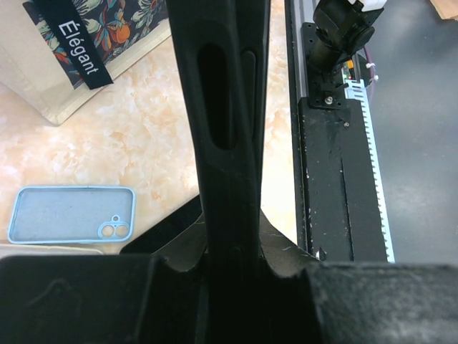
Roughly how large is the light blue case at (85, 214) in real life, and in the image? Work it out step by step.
Physical size: about 15.4 cm
Endpoints: (12, 214), (134, 214)
Apparent size = 134 - 12 = 122 px
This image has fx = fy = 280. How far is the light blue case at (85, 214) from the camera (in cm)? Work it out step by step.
Depth = focal length * physical size / apparent size = 280 * 15.4 / 122 = 35.3 cm
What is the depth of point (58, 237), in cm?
35.8
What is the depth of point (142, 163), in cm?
41.4
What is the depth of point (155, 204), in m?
0.396
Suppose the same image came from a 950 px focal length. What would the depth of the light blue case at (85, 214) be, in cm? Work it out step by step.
Depth = focal length * physical size / apparent size = 950 * 15.4 / 122 = 119.9 cm
